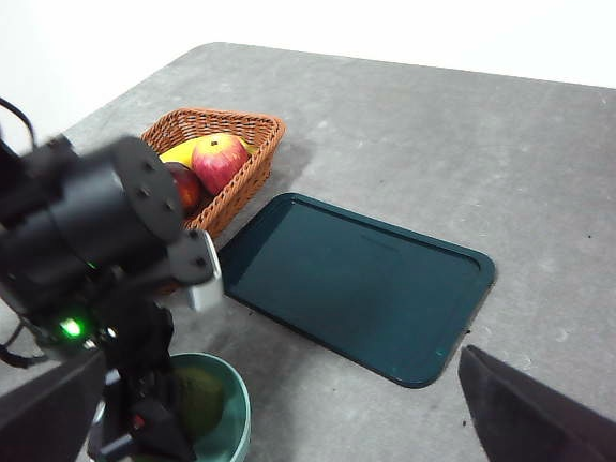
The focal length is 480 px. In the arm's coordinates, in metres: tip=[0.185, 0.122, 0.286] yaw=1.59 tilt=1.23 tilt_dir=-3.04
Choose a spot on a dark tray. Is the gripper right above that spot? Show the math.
Dark tray: at (359, 285)
Where the gripper would land: below the image
Error right in the image ≈ 0.022 m
Error up in the image ≈ 0.264 m
Image right, in the arm's axes = (cos(yaw), sin(yaw)) = (cos(1.59), sin(1.59)) = (-0.019, 1.000)
Image up, in the arm's axes = (-sin(yaw), cos(yaw)) = (-1.000, -0.019)
Move = error right * image right + error up * image up = 0.022 * (-0.019, 1.000) + 0.264 * (-1.000, -0.019) = (-0.264, 0.017) m
New position = tip + move = (0.185, 0.122) + (-0.264, 0.017) = (-0.079, 0.139) m
Length of the move = sqrt((-0.264)^2 + 0.017^2) = 0.265 m
Lined up (within 0.02 m)? 0.265 >= 0.02, so no
